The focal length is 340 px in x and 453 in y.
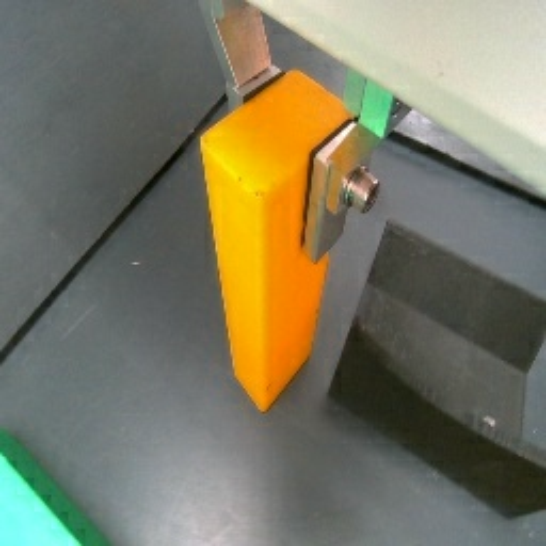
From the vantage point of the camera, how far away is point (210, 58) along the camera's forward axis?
0.36 meters

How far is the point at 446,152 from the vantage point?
332mm

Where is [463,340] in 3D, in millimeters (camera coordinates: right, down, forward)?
(145, 36, 244)

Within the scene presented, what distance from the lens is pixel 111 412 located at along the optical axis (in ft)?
0.74

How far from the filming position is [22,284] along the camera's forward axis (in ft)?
0.80

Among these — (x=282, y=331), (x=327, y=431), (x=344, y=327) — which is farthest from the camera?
(x=344, y=327)

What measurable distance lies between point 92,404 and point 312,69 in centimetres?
32.8

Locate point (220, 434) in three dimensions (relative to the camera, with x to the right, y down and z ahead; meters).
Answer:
(-0.030, 0.079, 0.220)

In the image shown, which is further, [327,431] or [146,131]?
[146,131]

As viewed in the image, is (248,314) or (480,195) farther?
(480,195)

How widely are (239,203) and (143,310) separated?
167mm

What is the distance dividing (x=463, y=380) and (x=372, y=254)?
100mm

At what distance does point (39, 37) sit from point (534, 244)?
0.43 metres

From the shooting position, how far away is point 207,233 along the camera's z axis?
29.4cm

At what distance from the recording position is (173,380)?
0.772ft

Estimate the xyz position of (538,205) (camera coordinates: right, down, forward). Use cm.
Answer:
(25.9, -5.0, 31.5)

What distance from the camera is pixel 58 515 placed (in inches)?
6.23

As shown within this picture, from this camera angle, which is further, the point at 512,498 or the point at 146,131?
the point at 146,131

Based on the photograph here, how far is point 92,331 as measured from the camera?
0.821 feet

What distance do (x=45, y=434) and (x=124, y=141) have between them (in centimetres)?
18.7

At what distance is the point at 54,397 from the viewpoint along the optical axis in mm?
228

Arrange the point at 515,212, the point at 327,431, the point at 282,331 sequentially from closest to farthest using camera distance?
the point at 282,331 < the point at 327,431 < the point at 515,212

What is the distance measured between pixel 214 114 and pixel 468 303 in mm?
284
